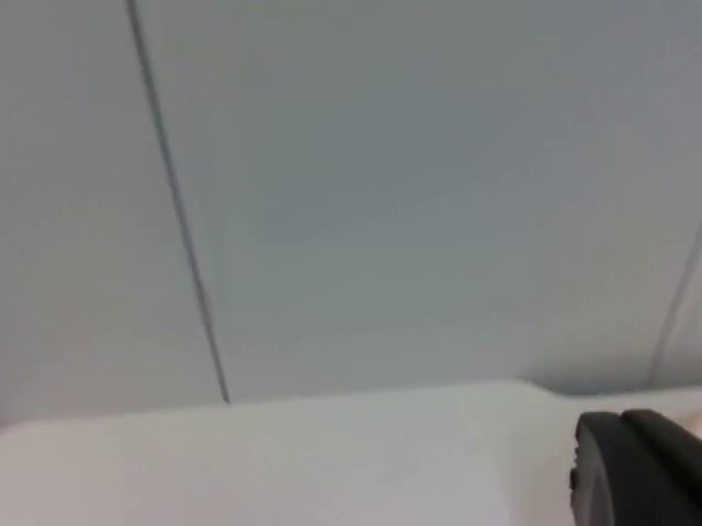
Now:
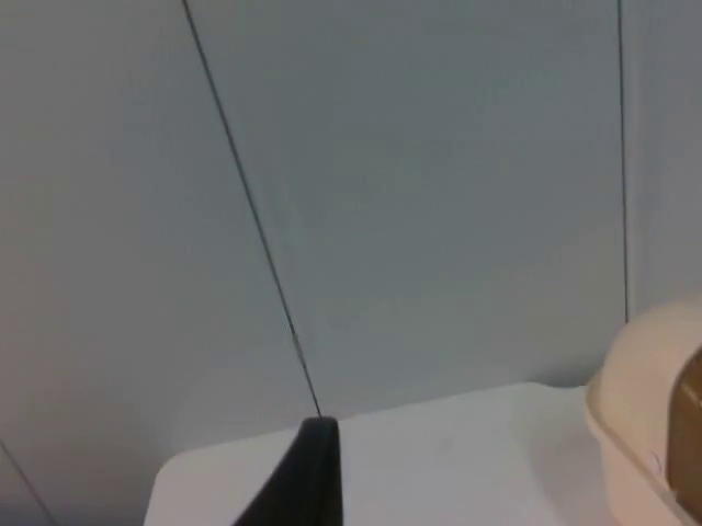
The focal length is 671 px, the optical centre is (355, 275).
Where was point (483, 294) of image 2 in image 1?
[486, 264]
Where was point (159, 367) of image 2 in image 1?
out of view
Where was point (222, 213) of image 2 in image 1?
[83, 86]
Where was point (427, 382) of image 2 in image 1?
[384, 369]
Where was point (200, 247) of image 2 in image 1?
[44, 139]
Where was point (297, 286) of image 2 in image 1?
[208, 221]
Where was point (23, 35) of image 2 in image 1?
out of view
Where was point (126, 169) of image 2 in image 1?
out of view
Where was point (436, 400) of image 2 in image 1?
[392, 391]
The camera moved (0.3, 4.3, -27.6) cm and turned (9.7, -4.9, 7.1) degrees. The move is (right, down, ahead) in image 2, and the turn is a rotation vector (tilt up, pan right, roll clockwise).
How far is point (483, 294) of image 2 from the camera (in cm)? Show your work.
Match in image 1: (486, 264)
Lens distortion: small
Without the rotation = (486, 264) rotated by (-9.7, 4.9, -7.1) degrees = (553, 359)
Shift in x = 553 − 483 = 70 px
Pixels from centre = 553 − 355 = 198 px
Depth = (focal length × move right − pixels from centre × move ahead) ÷ shift = (671 × 0.3 − 198 × (-27.6)) ÷ 70 = (201.3 − (-5464.8)) ÷ 70 = 5666.1 ÷ 70 = 80.9 cm
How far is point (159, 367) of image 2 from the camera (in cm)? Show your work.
Match in image 1: out of view, so can't triangulate
Estimated depth ≈ 81.9 cm
